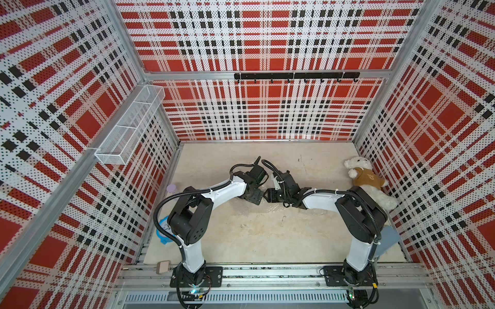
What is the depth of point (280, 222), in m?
0.895
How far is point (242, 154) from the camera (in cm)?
117.7
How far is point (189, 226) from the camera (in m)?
0.486
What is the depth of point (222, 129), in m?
1.227
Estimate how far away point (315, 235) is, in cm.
86.0
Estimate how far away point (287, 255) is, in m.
0.807
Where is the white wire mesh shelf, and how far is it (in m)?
(137, 116), 0.815 m
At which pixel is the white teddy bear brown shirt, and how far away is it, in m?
(360, 169), 0.981 m
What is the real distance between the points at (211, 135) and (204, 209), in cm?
84.3
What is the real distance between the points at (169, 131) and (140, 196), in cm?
43.3
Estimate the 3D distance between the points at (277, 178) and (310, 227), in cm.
30.5
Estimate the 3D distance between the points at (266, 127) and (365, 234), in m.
0.867
